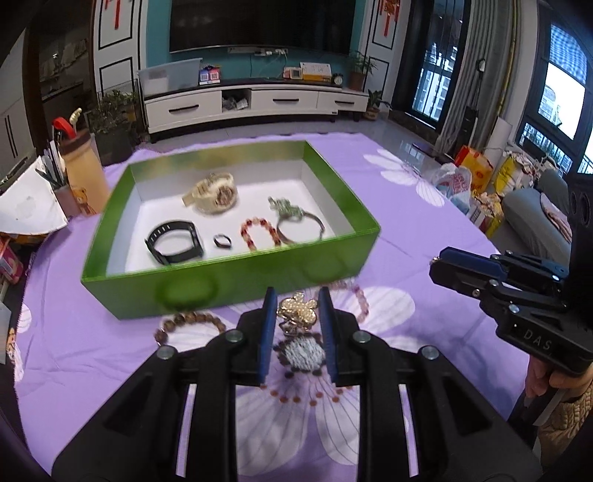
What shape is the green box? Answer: Rectangular, with an open top
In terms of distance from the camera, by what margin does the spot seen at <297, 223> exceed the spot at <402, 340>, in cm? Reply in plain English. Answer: Just about 10.3 centimetres.
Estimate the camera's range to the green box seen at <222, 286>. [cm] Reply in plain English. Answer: It's roughly 18.2 centimetres from the lens.
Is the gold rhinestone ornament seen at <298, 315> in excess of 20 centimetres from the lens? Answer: No.
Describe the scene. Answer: A gripper holds a gold ornament over a table with a purple flowered cloth. Behind it is an open green box holding bracelets, a ring and a black wristband. A white cabinet and a large TV stand in the background.
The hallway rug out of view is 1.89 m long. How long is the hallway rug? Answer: The hallway rug is 1.89 m long.
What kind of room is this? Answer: Livingroom
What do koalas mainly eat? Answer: Eucalyptus leaves
